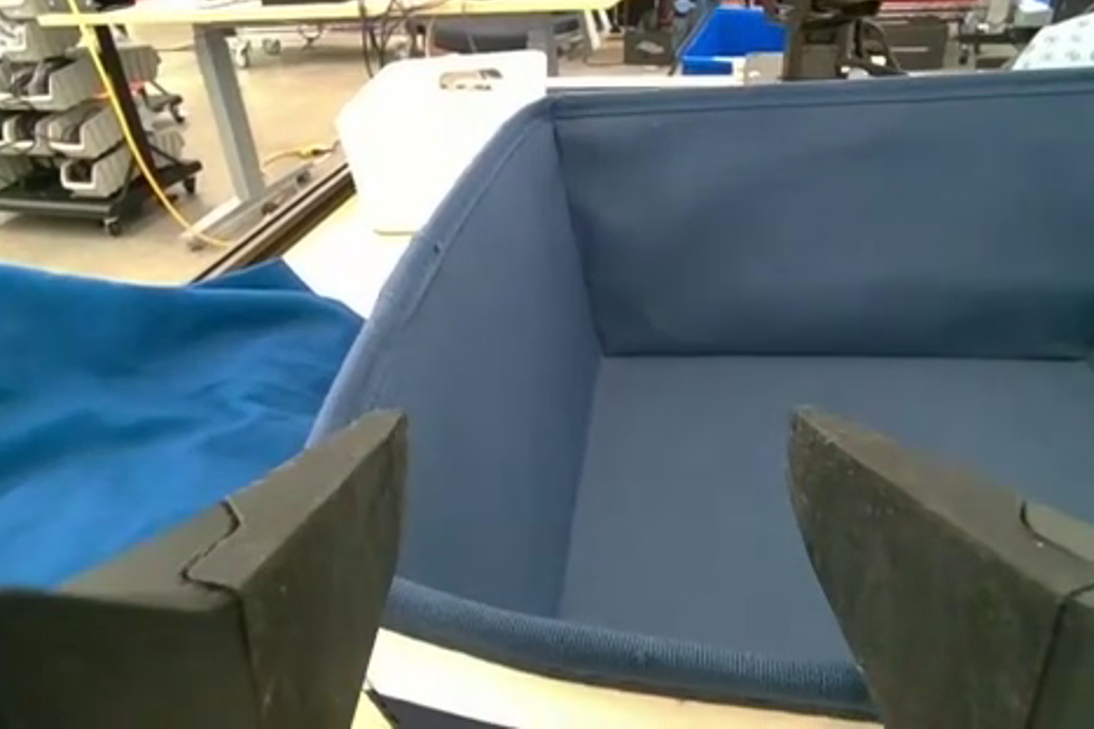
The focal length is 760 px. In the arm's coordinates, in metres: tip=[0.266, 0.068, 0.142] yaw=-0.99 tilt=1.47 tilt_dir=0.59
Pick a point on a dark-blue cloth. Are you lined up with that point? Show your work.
Dark-blue cloth: at (59, 403)
Going straight down, the gripper lands at: (622, 651)
Error right in the image ≈ -0.196 m
Error up in the image ≈ 0.148 m
Image right, in the arm's axes = (cos(yaw), sin(yaw)) = (cos(-0.99), sin(-0.99)) = (0.549, -0.836)
Image up, in the arm's axes = (-sin(yaw), cos(yaw)) = (0.836, 0.549)
Move = error right × image right + error up × image up = -0.196 × (0.549, -0.836) + 0.148 × (0.836, 0.549) = (0.016, 0.245) m
Goal = tip + move = (0.266, 0.068) + (0.016, 0.245) = (0.282, 0.313) m
Distance to move = √(0.016² + 0.245²) = 0.246 m
Lined up (within 0.02 m)? 0.246 ≥ 0.02, so no
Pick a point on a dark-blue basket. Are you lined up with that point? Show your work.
Dark-blue basket: at (835, 356)
Going straight down, the gripper lands at: (622, 651)
Error right in the image ≈ 0.122 m
Error up in the image ≈ 0.231 m
Image right, in the arm's axes = (cos(yaw), sin(yaw)) = (cos(-0.99), sin(-0.99)) = (0.549, -0.836)
Image up, in the arm's axes = (-sin(yaw), cos(yaw)) = (0.836, 0.549)
Move = error right × image right + error up × image up = 0.122 × (0.549, -0.836) + 0.231 × (0.836, 0.549) = (0.260, 0.025) m
Goal = tip + move = (0.266, 0.068) + (0.260, 0.025) = (0.526, 0.093) m
Distance to move = √(0.260² + 0.025²) = 0.261 m
Lined up (within 0.02 m)? 0.261 ≥ 0.02, so no
